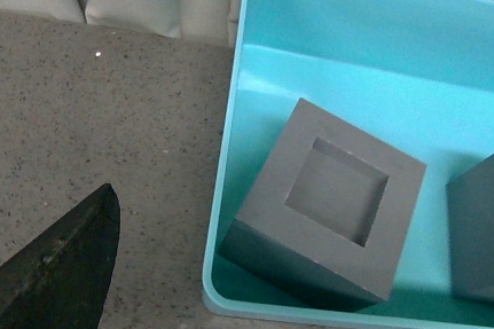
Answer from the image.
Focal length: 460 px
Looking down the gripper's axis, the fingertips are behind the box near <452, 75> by 30.6 cm.
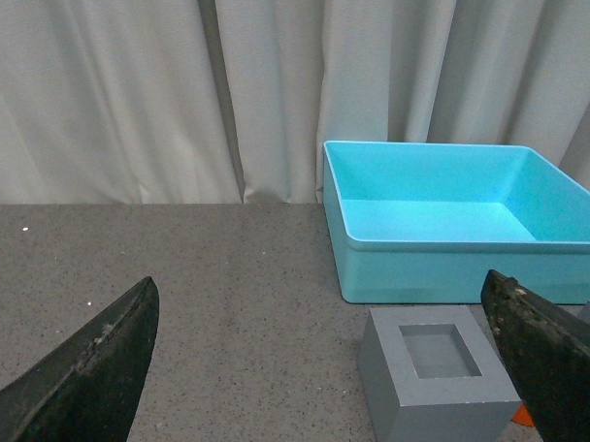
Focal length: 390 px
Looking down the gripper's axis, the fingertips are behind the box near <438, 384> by 10.4 cm.
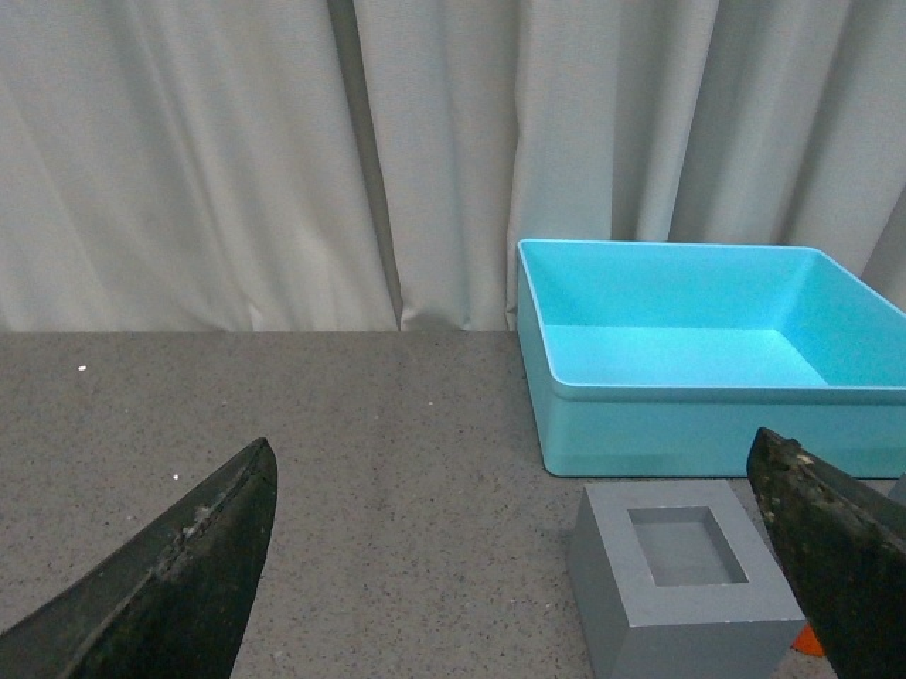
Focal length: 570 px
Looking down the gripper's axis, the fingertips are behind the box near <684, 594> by 10.4 cm.
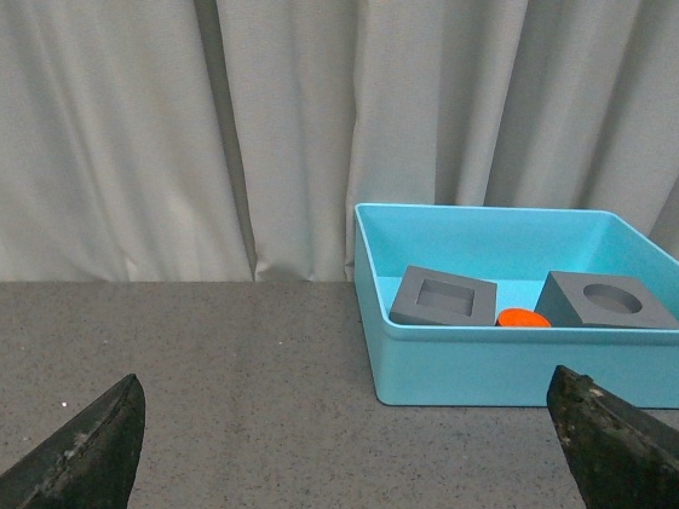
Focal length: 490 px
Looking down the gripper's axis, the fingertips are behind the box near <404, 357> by 25.0 cm.
